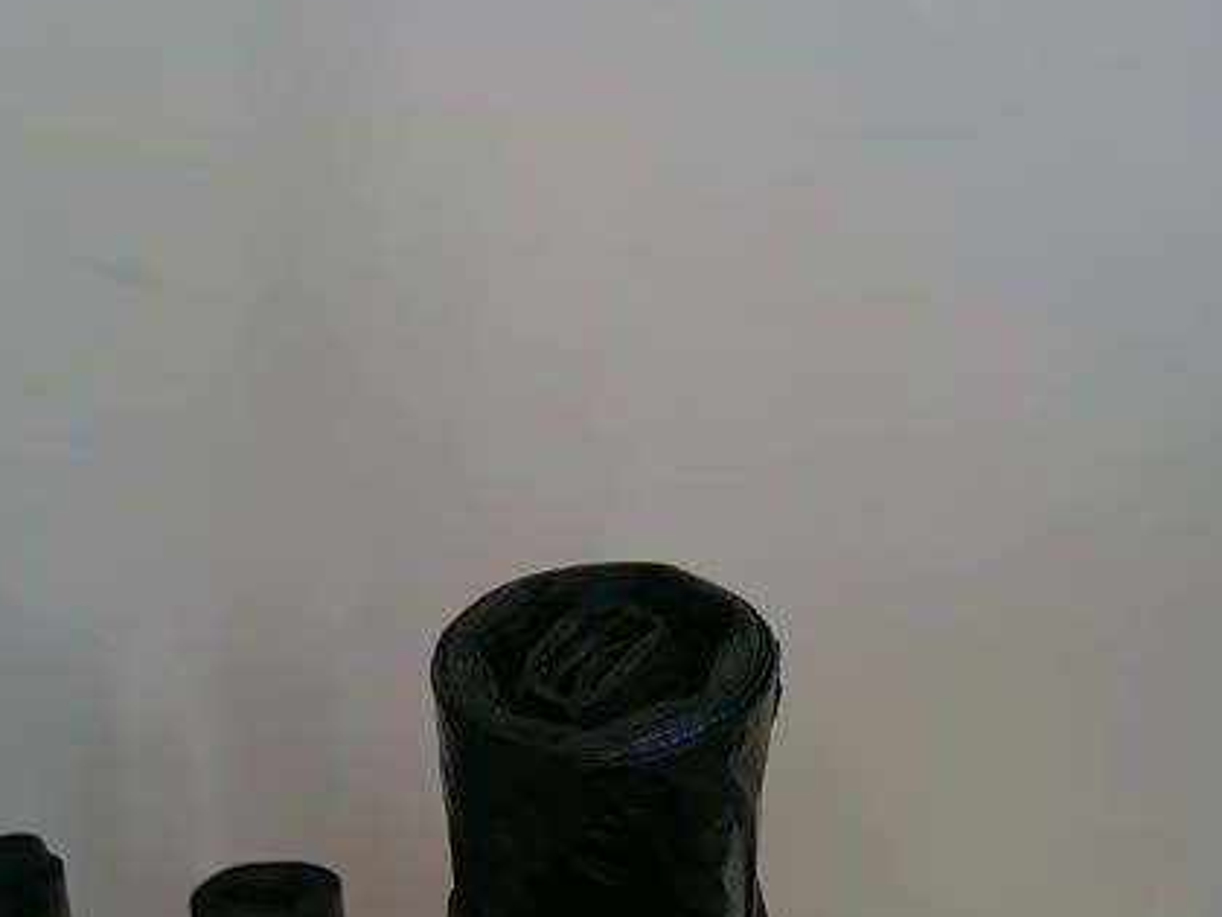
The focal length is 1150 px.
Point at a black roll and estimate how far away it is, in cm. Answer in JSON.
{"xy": [603, 691], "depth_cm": 12.7}
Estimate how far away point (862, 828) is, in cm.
45.7
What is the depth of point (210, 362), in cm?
48.9
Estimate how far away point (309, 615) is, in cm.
50.4
